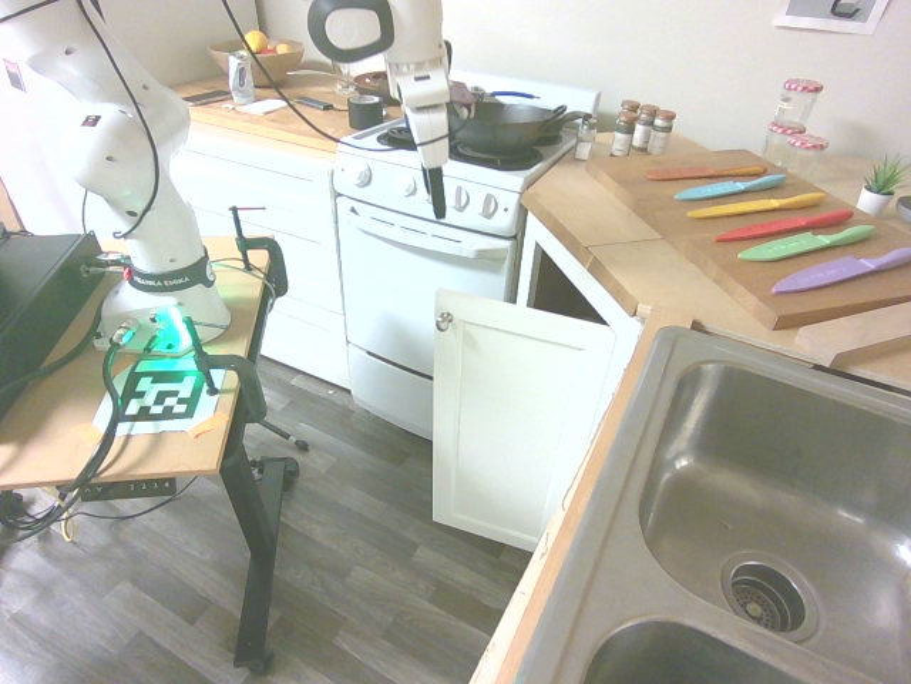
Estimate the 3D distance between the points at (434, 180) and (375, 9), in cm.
23.3
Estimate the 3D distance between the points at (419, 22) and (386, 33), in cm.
4.5
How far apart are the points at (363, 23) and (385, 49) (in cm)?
4.2
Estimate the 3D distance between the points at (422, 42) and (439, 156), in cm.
14.5
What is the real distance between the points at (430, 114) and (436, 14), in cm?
12.4
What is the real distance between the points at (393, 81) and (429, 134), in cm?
9.4
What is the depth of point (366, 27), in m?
0.71
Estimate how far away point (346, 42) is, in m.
0.72
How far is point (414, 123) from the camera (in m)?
0.75
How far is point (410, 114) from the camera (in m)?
0.75
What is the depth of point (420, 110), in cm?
75.0
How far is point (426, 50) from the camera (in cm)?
74.7
